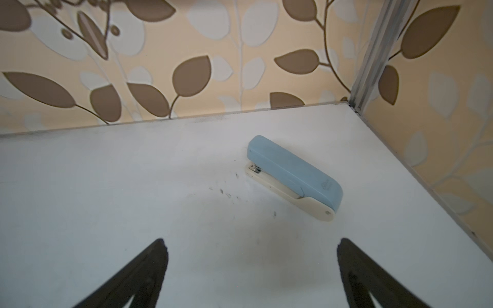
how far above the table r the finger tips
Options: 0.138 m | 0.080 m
0.138 m

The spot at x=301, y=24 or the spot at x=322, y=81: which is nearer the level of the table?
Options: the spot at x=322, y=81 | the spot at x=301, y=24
the spot at x=322, y=81

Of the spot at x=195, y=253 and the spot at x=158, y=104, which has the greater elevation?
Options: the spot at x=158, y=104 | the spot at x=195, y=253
the spot at x=158, y=104

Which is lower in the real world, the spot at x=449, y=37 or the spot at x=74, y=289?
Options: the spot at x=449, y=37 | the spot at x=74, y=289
the spot at x=74, y=289

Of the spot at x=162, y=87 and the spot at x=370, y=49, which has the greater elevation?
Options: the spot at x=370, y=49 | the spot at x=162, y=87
the spot at x=370, y=49

